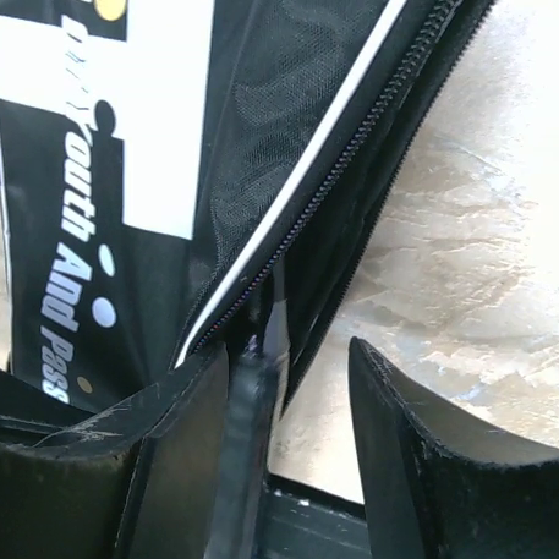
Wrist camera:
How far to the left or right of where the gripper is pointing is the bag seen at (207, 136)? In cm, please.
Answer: 2.2 centimeters to the left
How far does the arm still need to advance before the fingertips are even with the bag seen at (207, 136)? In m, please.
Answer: Approximately 0.043 meters
